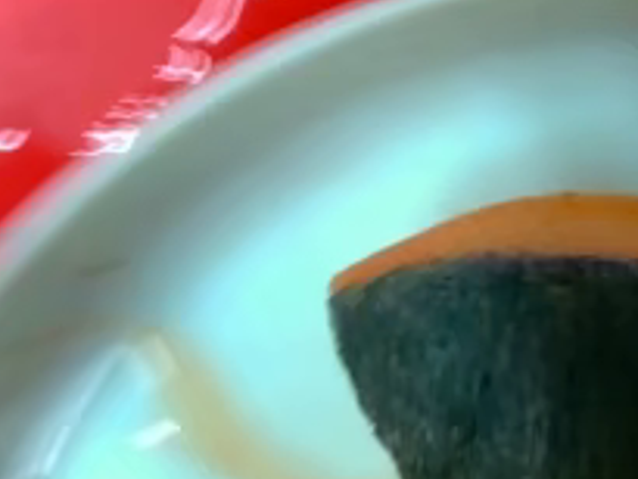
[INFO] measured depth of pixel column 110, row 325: 12.3 centimetres
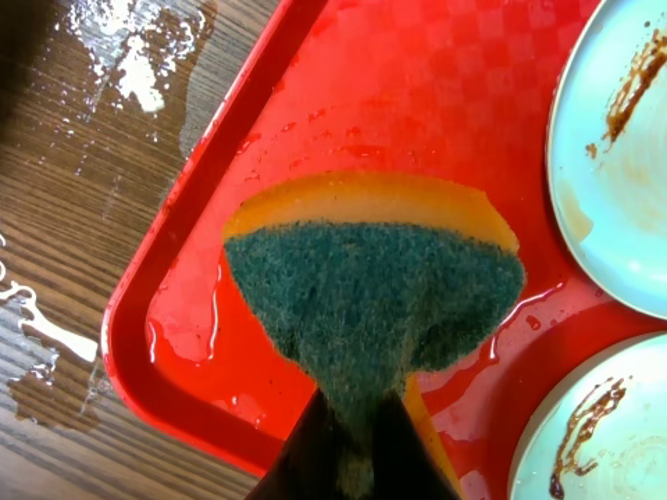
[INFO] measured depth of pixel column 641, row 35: 19.0 centimetres
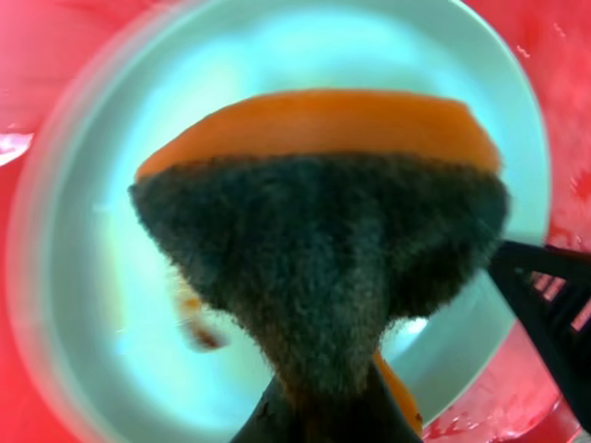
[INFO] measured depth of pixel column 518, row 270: 16.9 centimetres
